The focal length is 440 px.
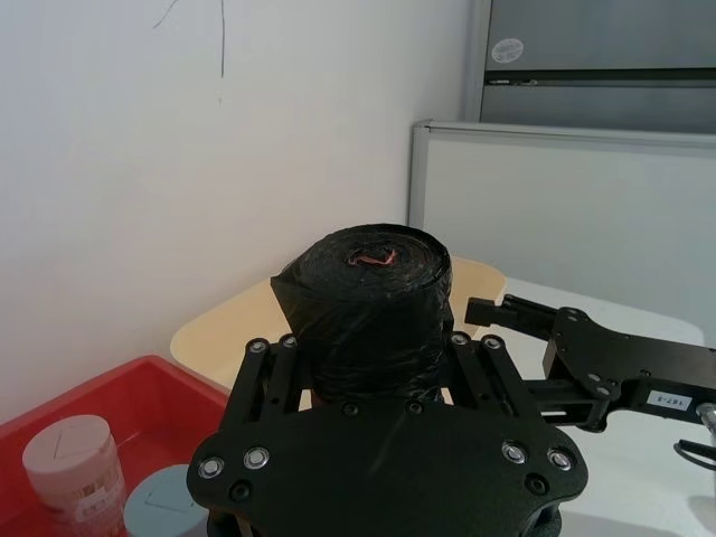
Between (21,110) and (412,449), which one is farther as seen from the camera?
(21,110)

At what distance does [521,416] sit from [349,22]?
59.5 centimetres

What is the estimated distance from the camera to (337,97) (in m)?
0.61

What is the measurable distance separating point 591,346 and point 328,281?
18.0 cm

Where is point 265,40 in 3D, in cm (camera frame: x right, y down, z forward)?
(-10.0, -25.1, 48.2)

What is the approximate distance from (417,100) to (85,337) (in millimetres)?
661

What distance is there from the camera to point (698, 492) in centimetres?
38.2

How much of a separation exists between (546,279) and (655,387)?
633 millimetres

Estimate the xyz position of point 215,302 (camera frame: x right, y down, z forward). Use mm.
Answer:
(-171, 41, 532)

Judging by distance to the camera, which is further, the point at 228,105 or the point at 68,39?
the point at 228,105

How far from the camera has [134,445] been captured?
389 millimetres

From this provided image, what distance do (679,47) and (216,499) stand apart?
989mm

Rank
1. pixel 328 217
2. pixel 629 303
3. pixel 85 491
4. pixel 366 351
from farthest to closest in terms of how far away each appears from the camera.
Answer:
pixel 629 303 > pixel 328 217 > pixel 85 491 > pixel 366 351

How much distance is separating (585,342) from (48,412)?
0.38 meters

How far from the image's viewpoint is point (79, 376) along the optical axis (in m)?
0.41

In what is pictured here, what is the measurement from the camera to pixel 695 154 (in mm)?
645

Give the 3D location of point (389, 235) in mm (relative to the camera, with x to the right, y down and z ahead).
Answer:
(12, -12, 155)

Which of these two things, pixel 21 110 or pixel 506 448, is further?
pixel 21 110

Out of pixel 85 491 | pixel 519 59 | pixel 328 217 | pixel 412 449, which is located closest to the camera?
pixel 412 449

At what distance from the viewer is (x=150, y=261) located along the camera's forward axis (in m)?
0.44

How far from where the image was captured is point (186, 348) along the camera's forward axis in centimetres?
45.8

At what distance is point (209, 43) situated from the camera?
0.43 metres

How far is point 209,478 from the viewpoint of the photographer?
0.10m
